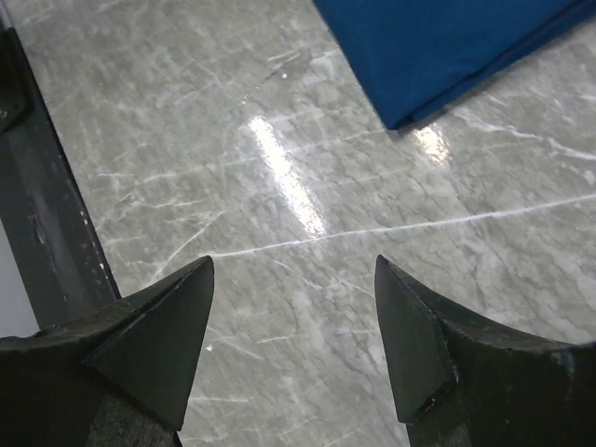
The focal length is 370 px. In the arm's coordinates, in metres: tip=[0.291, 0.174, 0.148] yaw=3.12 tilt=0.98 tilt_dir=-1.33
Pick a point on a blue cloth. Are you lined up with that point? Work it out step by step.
Blue cloth: at (416, 53)
Where the gripper would land if lowered straight down: (365, 255)
Gap right in the picture ≈ 0.041 m
Gap up in the picture ≈ 0.140 m
Picture right, in the arm's axes = (cos(yaw), sin(yaw)) = (cos(3.12), sin(3.12)) = (-1.000, 0.022)
Picture up, in the arm's axes = (-sin(yaw), cos(yaw)) = (-0.022, -1.000)
Move = gap right × picture right + gap up × picture up = 0.041 × (-1.000, 0.022) + 0.140 × (-0.022, -1.000) = (-0.044, -0.139) m
New position = tip + move = (0.291, 0.174) + (-0.044, -0.139) = (0.247, 0.035) m
Distance to move = √((-0.044)² + (-0.139)²) = 0.146 m
Lined up (within 0.02 m)? 0.146 ≥ 0.02, so no
